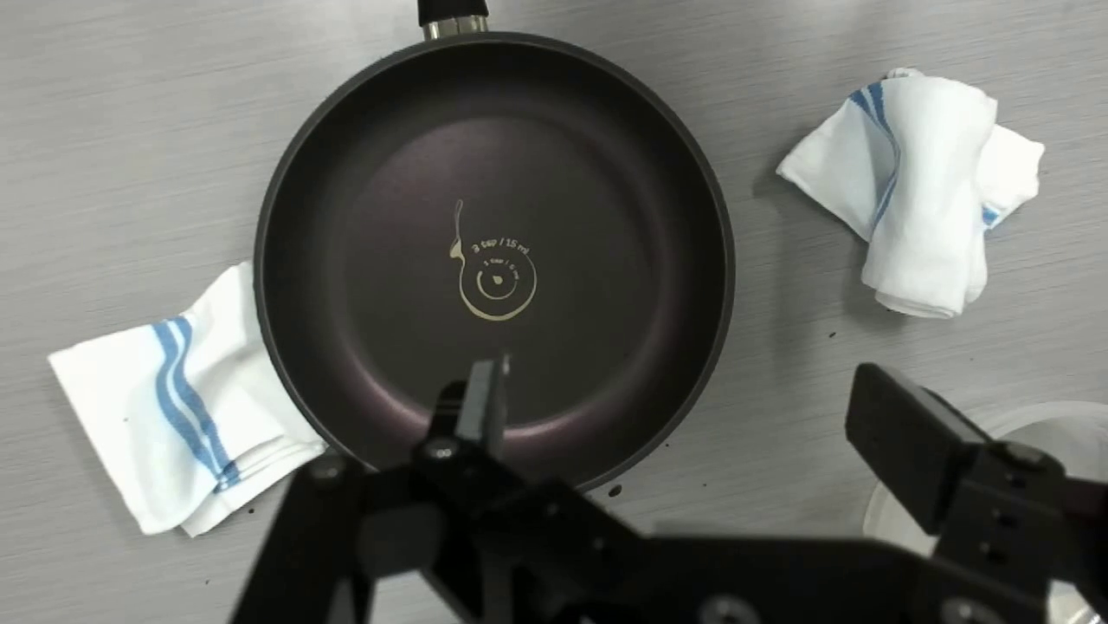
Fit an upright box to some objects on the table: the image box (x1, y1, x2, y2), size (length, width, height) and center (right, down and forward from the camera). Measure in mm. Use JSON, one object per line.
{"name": "white towel", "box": [777, 69, 1045, 318], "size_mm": [169, 150, 83], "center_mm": [262, -93, 436]}

